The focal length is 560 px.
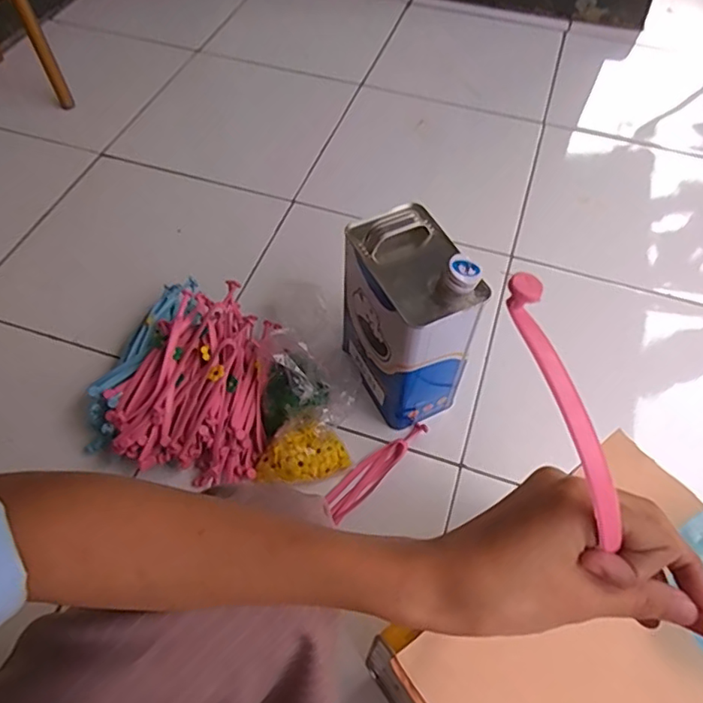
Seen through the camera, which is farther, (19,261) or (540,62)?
(540,62)

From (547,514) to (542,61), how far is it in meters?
1.292

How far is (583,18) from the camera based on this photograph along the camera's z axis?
131.0 cm

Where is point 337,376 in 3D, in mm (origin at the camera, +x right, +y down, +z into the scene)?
(-19, 34, 758)

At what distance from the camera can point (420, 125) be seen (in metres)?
1.158

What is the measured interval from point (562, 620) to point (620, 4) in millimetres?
1503

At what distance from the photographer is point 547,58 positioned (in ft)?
4.116

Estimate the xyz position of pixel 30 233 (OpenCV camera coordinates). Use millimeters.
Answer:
(-534, -196, 937)

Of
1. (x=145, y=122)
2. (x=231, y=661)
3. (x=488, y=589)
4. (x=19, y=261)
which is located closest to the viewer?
(x=488, y=589)

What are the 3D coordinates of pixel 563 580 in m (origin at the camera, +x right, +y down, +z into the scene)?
(0.087, 0.094, 0.232)

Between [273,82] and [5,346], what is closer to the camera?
[5,346]

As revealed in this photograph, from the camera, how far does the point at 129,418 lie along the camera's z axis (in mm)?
685

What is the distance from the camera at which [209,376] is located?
699 mm

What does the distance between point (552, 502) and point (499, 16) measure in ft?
4.663

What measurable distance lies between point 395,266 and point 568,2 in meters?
1.063

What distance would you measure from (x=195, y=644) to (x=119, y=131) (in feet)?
3.557

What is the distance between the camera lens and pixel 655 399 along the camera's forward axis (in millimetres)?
843

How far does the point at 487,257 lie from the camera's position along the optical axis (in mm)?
909

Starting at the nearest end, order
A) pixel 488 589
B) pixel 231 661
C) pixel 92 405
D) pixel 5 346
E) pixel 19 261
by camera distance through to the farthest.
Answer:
1. pixel 488 589
2. pixel 231 661
3. pixel 92 405
4. pixel 5 346
5. pixel 19 261

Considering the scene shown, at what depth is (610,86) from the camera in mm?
1528

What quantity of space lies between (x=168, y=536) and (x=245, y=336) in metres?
0.505

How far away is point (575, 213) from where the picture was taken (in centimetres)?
100.9

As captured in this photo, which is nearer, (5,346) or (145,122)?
(5,346)
